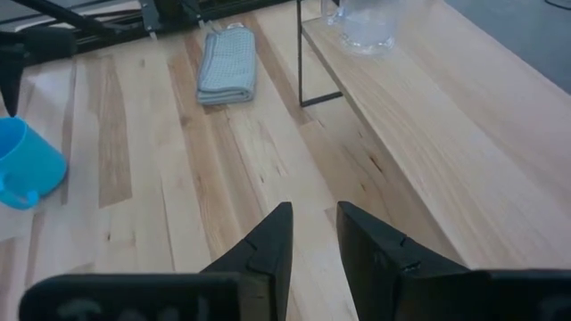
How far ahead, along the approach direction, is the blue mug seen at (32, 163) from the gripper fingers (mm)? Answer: about 261 millimetres
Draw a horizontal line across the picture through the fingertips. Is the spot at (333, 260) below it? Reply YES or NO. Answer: YES
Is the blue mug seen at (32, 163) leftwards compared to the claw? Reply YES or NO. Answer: YES
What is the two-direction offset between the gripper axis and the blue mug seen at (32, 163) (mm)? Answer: left: 349 millimetres / down: 80 millimetres
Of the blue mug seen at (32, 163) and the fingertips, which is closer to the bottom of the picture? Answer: the fingertips
